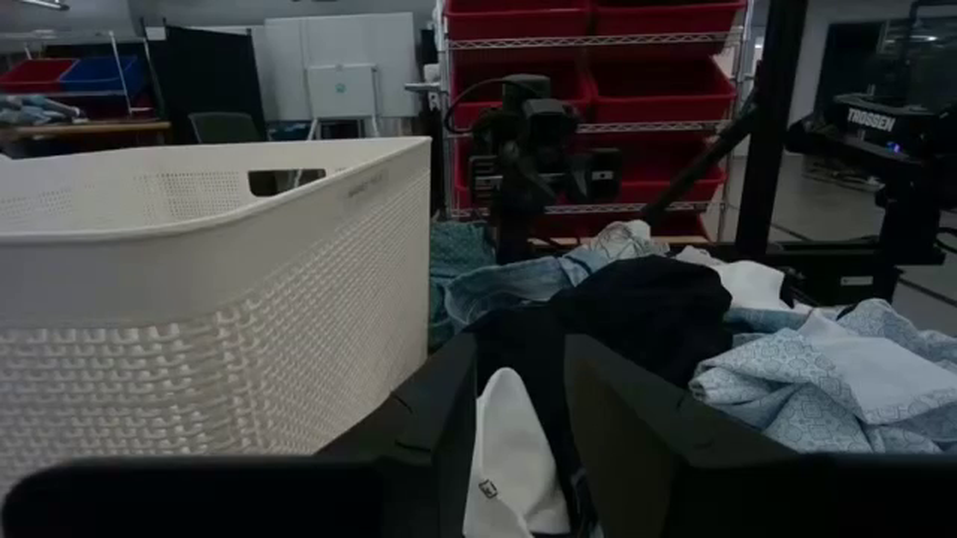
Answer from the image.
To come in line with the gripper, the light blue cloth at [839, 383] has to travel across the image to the left.
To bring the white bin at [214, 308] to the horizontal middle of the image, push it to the right.
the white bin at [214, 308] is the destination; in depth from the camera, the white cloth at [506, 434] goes closer
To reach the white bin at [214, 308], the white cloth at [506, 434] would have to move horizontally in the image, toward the left.
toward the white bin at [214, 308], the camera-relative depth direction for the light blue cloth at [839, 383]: closer
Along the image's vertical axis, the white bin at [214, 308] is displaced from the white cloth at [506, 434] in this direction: up.
